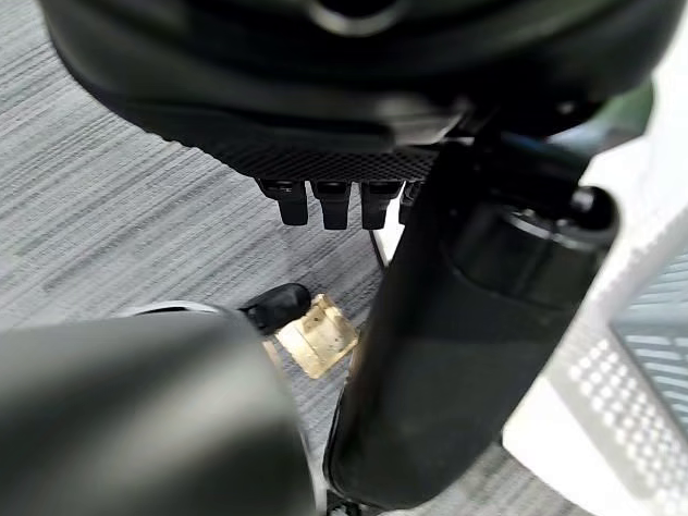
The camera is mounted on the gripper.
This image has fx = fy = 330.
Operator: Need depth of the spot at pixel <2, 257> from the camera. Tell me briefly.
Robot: The depth is 57 cm.
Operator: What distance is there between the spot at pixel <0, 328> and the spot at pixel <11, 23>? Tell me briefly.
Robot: Somewhere around 55 cm.
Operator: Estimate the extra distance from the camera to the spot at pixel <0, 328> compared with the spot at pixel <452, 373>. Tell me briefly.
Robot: Looks like 51 cm.
